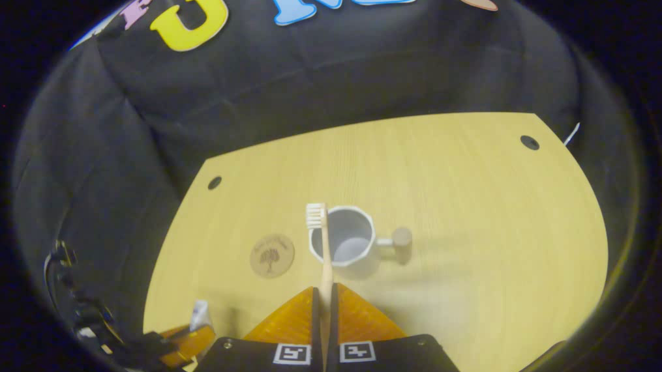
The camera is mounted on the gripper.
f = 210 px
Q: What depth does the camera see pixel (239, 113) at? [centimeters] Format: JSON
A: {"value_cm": 60.8}
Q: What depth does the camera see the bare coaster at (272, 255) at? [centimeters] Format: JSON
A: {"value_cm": 34.8}
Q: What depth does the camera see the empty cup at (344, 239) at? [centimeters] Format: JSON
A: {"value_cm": 30.4}
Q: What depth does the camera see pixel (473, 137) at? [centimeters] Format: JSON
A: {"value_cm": 40.2}
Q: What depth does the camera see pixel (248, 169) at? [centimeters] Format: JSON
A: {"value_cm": 56.2}
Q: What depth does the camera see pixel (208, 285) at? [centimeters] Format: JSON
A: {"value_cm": 33.1}
